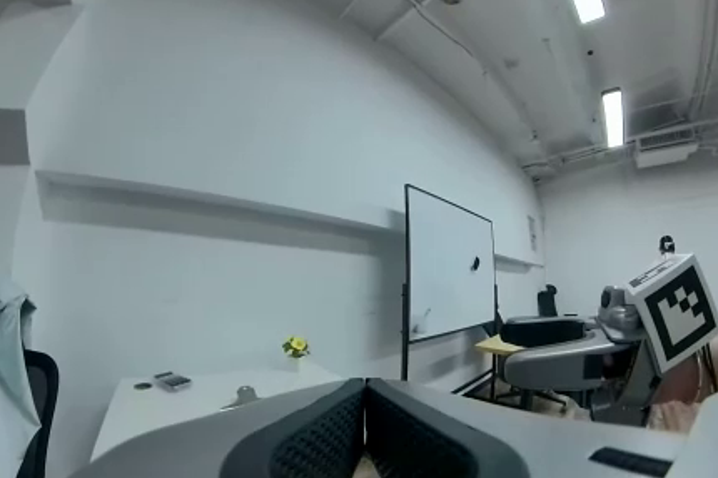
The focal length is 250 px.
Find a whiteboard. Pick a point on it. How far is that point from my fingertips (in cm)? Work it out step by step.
Where the fingertips would meet: at (378, 363), depth ≈ 11.0 cm
Whiteboard: at (451, 291), depth ≈ 158.7 cm
Ahead = object depth - fingertip depth = 158.7 - 11.0 = 147.7 cm
Right of the fingertips ≈ 58.9 cm
Down from the fingertips ≈ 23.3 cm
Distance = √(ahead² + right² + down²) = √(147.7² + 58.9² + 23.3²) = 160.7 cm
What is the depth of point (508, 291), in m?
2.880
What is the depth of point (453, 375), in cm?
202.9
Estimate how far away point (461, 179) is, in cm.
223.9
